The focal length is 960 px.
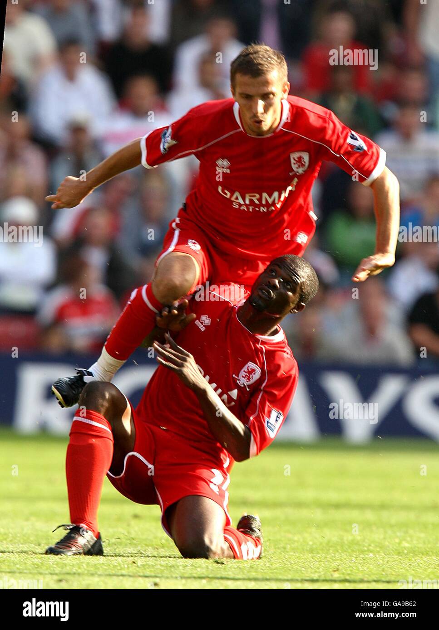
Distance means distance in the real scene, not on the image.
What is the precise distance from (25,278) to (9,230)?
79 cm

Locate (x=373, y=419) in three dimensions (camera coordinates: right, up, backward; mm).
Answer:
(1758, -1197, -10930)

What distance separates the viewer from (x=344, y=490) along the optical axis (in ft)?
26.4

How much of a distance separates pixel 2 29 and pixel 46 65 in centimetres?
689

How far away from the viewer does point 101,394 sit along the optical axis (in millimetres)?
4785

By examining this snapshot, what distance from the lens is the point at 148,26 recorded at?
13836 mm

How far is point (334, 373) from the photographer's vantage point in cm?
1077

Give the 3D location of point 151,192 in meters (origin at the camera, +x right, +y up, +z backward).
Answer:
(-0.89, 1.60, -12.48)

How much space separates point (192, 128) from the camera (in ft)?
16.7

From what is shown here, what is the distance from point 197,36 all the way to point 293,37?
1.38 meters

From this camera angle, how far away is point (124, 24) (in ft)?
45.6

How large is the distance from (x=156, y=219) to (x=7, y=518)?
22.7ft

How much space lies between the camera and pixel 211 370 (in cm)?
511

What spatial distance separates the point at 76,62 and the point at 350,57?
3.87 meters

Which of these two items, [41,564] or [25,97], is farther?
[25,97]

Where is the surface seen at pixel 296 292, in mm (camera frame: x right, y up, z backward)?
(393, 114, -4887)

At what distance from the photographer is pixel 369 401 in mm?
10734

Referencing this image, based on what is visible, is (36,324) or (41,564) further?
(36,324)

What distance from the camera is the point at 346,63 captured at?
1324 cm
